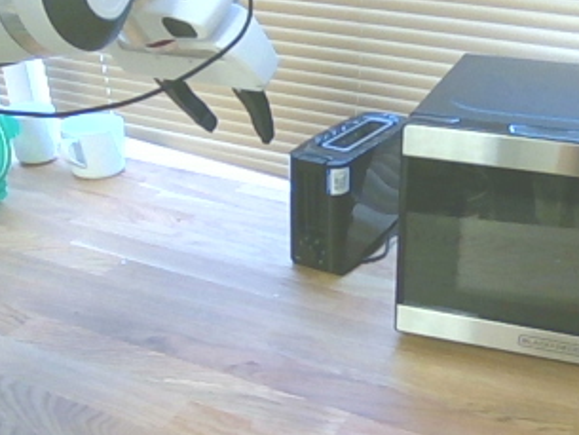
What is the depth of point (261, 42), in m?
0.70
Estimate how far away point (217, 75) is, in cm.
73.7
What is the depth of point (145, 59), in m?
0.77
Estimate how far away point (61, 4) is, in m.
0.55
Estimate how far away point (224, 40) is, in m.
0.67
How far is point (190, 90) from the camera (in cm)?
82.6
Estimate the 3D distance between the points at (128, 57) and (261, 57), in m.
0.17
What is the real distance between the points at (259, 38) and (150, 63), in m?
0.14
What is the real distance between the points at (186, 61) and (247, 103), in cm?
7.3
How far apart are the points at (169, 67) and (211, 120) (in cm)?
11.0
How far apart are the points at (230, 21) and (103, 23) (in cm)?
13.3
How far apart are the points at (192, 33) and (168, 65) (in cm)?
10.8
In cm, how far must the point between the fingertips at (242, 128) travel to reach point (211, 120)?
4.0
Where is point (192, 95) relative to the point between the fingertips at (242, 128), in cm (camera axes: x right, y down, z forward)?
-5.1, -3.1, -2.3
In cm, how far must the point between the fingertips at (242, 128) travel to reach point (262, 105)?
7.4
